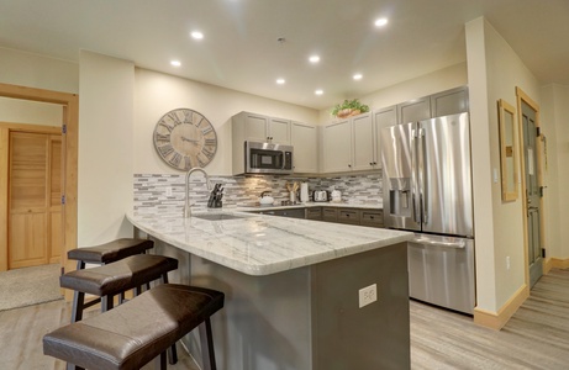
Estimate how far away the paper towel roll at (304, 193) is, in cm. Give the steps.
Edge pixels: (303, 182), (304, 203)
Actual size: about 36.3 cm
Apparent size = sqrt((304 - 303)^2 + (203 - 182)^2) = 21 px
Focal length: about 270 px
Depth = focal length * actual size / apparent size = 270 * 36.3 / 21 = 466.7 cm
